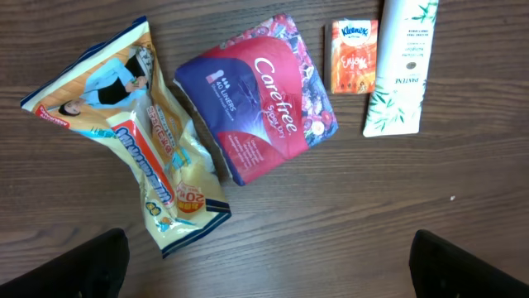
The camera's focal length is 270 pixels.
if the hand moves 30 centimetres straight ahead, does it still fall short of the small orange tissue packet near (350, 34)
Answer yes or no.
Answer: no
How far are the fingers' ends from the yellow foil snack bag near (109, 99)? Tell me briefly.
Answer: Around 19.3 centimetres to the yellow foil snack bag near (109, 99).
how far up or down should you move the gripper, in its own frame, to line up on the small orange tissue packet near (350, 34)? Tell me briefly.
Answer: Go 5.8 centimetres up.
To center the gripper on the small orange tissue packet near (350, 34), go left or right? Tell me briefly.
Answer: Right, judging by the image.
